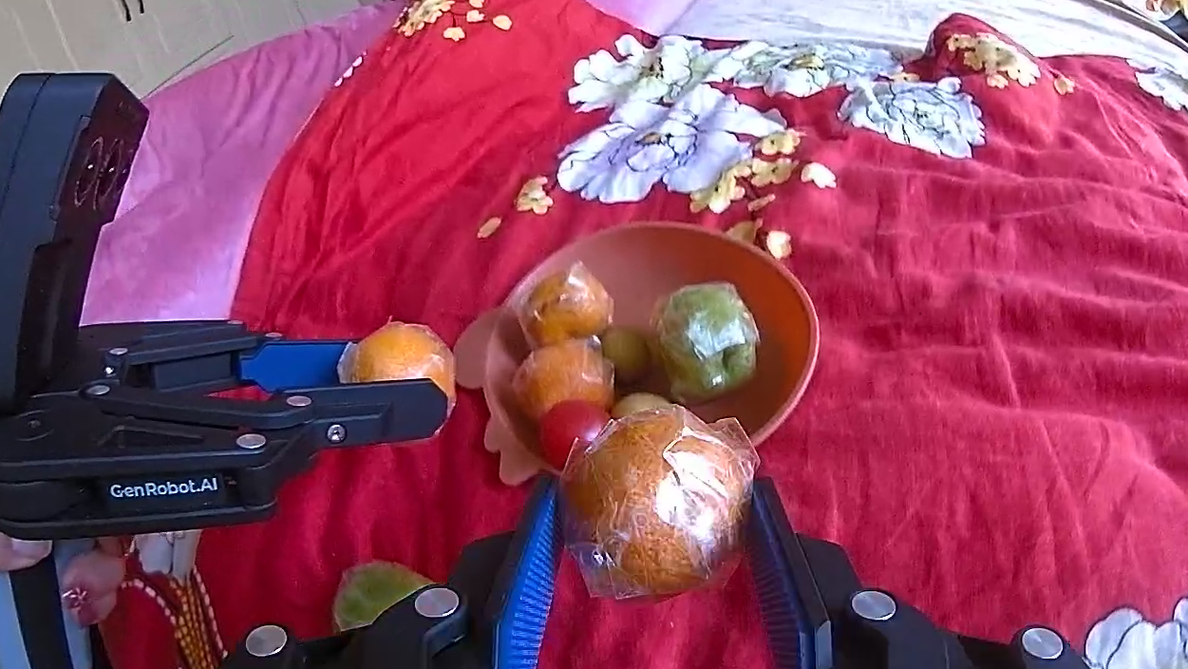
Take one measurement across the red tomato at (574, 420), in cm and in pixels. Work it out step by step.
Real size ≈ 2.7 cm
Endpoints: (541, 451), (594, 403)
Apparent size = √((594 - 541)² + (451 - 403)²) = 72 px
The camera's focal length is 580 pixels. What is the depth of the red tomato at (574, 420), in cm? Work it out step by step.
Distance = focal length · real size / apparent size = 580 · 2.7 / 72 = 21.8 cm
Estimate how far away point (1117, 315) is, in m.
0.189
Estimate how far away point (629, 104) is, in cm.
44.1
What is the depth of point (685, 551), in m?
0.100
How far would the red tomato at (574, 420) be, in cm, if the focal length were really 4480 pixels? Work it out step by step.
Distance = focal length · real size / apparent size = 4480 · 2.7 / 72 = 168.0 cm
